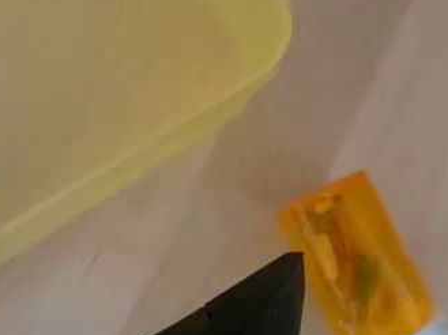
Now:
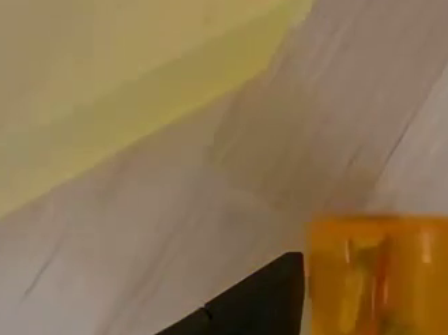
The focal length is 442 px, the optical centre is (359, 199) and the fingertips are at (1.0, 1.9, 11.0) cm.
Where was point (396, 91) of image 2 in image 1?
[332, 116]
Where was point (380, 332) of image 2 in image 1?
[355, 269]
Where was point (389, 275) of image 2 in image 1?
[342, 226]
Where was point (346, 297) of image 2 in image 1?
[323, 255]
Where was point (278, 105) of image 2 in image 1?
[250, 134]
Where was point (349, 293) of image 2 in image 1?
[323, 252]
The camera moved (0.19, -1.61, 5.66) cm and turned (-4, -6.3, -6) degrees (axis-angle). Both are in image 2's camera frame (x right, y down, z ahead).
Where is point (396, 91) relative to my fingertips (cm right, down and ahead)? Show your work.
Same point in image 1: (332, 116)
Lens distortion: small
With the camera's turn undone = (332, 116) rotated by (4, 6.3, 6) degrees = (391, 84)
Disparity in y = 84 − 91 = -7 px, too small to triangulate
Depth by eye ≈ 12.9 cm
Right of the camera = (x − centre x) × depth / focal length = (396 − 359) × 12.9 / 442 = 1.1 cm
Down from the camera = (y − centre y) × depth / focal length = (91 − 199) × 12.9 / 442 = -3.2 cm
From the fingertips = (right, down, depth) − fingertips = (1.1, -3.2, 12.9) − (1.0, 1.9, 11.0) = (0.1, -5.1, 1.9) cm
Between the fingers? no
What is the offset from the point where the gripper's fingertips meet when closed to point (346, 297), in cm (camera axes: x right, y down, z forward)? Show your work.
Same point in image 1: (323, 255)
Lens distortion: small
With the camera's turn undone = (323, 255) rotated by (4, 6.3, 6) degrees = (368, 222)
Disparity in y = 222 − 297 = -75 px
Pixels from centre = 222 − 199 = 23 px
Depth = (focal length × move down − pixels from centre × move ahead) / disparity = (442 × (-1.61) − 23 × 5.66) / (-75) = (-711.62 − 130.18) / (-75) = -841.8 / (-75) = 11.2 cm
Right of the camera = (x − centre x) × depth / focal length = (346 − 359) × 11.2 / 442 = -0.3 cm
Down from the camera = (y − centre y) × depth / focal length = (297 − 199) × 11.2 / 442 = 2.5 cm
From the fingertips = (right, down, depth) − fingertips = (-0.3, 2.5, 11.2) − (1.0, 1.9, 11.0) = (-1.3, 0.6, 0.2) cm
Between the fingers? yes
